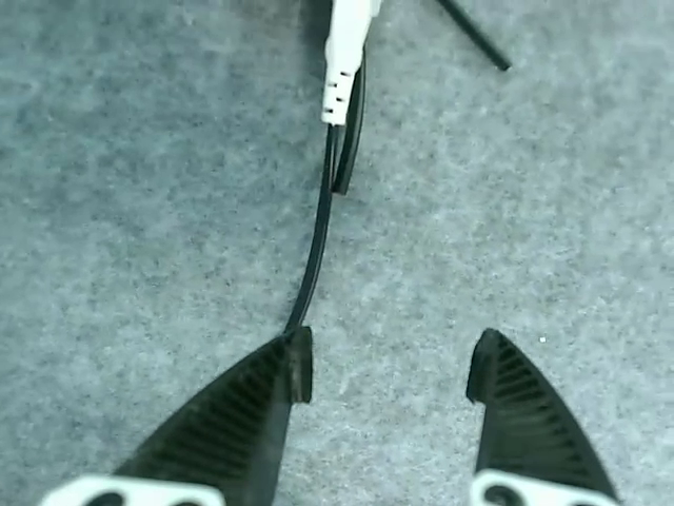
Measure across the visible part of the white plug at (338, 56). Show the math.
Real size: about 1.0 cm
Endpoints: (325, 53), (360, 63)
Size in pixels = sqrt((360 - 325)^2 + (63 - 53)^2) = 36 px
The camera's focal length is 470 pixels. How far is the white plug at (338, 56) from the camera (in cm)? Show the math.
Depth = focal length * real size / size in pixels = 470 * 1.0 / 36 = 13.1 cm
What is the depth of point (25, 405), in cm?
17.2
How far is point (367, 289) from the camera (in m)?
0.167
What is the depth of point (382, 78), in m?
0.154
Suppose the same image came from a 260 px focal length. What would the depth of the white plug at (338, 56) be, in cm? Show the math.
Depth = focal length * real size / size in pixels = 260 * 1.0 / 36 = 7.2 cm
